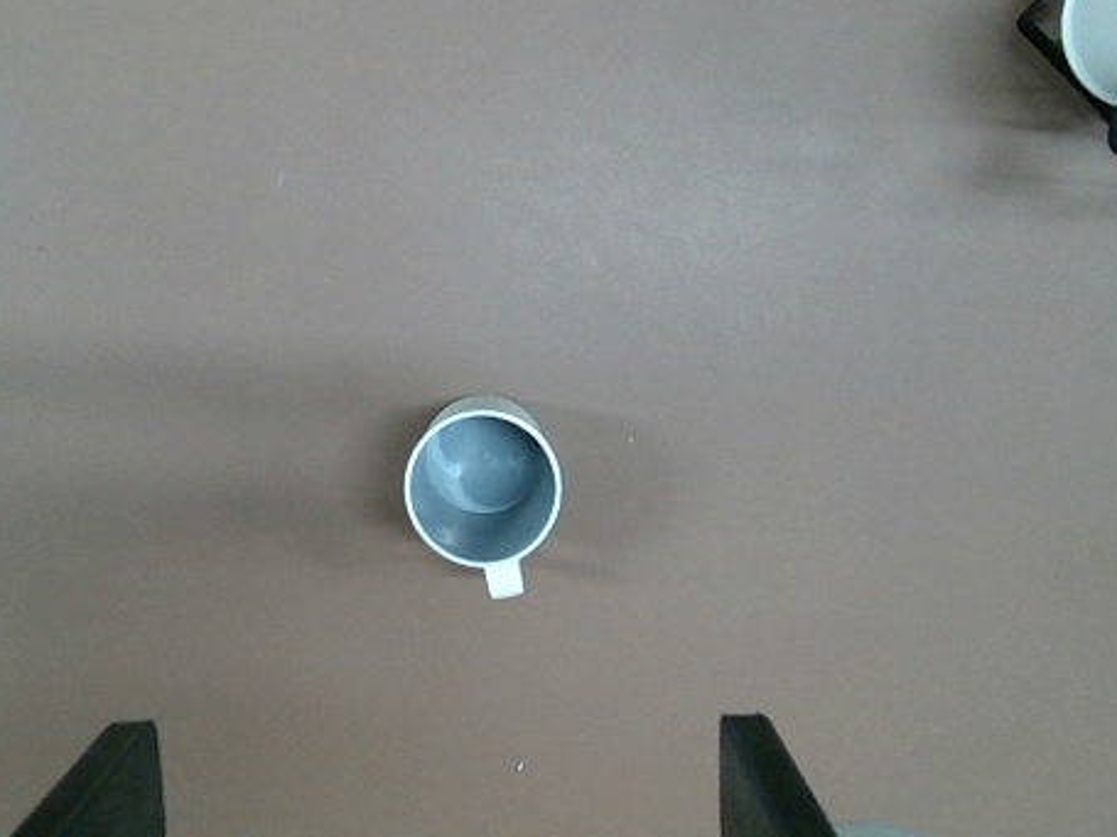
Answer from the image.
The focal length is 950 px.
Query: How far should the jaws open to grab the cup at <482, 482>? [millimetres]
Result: 91
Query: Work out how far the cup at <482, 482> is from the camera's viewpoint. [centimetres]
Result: 58.0
